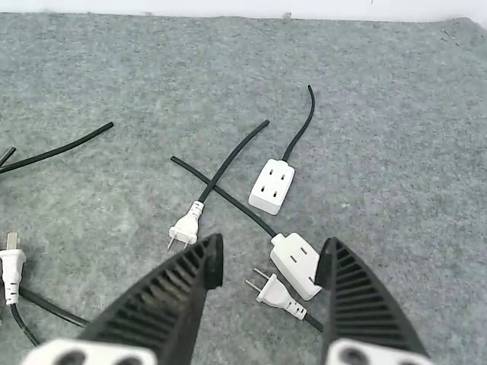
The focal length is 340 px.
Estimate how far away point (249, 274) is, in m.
0.29
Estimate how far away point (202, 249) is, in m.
0.12
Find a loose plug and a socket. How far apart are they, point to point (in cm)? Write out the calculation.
Loose plug: pixel (185, 228), depth ≈ 28.9 cm
Socket: pixel (272, 185), depth ≈ 30.9 cm
Offset in the image plane ≈ 8.3 cm
Depth offset = 30.9 - 28.9 = 2.0 cm
Straight-line distance = √(offset in the image plane² + depth offset²) = √(8.3² + 2.0²) = 8.5 cm
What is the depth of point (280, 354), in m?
0.26
